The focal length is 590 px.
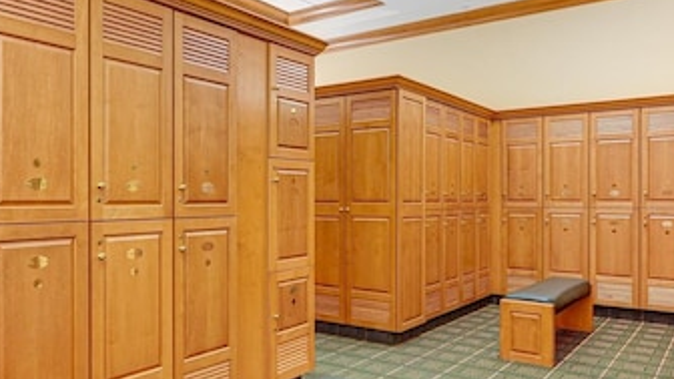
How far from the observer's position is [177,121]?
120 inches

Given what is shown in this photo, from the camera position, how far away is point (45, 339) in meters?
2.40

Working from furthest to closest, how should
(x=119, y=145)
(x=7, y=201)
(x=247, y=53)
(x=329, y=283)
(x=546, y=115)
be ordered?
(x=546, y=115) > (x=329, y=283) > (x=247, y=53) > (x=119, y=145) > (x=7, y=201)

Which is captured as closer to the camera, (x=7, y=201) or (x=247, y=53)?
(x=7, y=201)

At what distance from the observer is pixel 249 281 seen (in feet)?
11.7

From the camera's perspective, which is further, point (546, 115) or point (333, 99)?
point (546, 115)

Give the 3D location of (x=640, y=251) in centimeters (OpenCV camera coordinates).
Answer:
(324, 67, 660)

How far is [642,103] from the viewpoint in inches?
259

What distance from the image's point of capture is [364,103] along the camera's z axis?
17.9ft

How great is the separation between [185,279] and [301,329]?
3.75 feet

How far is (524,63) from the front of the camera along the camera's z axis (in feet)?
25.6

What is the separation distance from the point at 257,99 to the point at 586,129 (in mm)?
4669

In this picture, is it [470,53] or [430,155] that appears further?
[470,53]

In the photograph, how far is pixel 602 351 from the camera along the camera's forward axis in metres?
5.28

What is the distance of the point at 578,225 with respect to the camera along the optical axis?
6970mm

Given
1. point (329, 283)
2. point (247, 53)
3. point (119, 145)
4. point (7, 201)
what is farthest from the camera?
point (329, 283)

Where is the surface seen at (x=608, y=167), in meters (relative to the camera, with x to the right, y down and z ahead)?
(2.99, -0.24, 6.80)

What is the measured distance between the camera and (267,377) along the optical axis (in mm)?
3700

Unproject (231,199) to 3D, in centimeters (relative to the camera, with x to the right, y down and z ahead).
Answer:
(-63, 6, 343)

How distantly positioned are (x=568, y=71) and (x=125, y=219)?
635cm

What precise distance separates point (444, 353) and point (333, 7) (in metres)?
5.00

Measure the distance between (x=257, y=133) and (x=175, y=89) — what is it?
729 mm

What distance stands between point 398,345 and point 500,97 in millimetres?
4081
